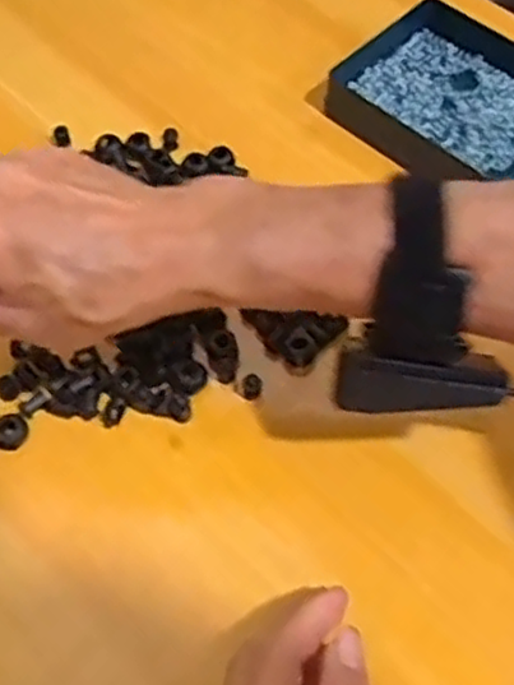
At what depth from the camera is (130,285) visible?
32.8 centimetres

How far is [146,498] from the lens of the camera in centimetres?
41.4

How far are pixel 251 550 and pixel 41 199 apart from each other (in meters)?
0.185

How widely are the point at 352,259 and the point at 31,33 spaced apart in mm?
376

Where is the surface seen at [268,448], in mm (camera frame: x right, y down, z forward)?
(6, 51, 421)

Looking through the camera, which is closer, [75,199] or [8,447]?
[75,199]

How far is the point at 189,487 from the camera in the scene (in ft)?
1.363

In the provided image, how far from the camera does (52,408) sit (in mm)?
436

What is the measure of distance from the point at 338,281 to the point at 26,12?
0.391m

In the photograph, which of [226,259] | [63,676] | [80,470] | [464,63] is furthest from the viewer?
[464,63]

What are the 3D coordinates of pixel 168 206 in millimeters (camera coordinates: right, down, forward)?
(-34, -54, 330)

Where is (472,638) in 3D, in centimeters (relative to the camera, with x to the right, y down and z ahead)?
(9.3, 12.6, 37.8)

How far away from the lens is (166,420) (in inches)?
16.99

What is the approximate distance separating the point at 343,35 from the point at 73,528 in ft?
1.196

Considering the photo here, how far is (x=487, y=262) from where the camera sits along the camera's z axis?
0.305 meters

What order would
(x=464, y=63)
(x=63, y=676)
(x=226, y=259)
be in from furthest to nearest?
1. (x=464, y=63)
2. (x=63, y=676)
3. (x=226, y=259)

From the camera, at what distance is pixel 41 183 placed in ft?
1.095

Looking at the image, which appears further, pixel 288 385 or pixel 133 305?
pixel 288 385

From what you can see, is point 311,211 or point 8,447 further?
point 8,447

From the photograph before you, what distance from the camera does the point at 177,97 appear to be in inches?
21.64

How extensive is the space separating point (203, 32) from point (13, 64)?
13.2 cm

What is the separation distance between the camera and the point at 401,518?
400 millimetres

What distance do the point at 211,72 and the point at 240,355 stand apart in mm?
219
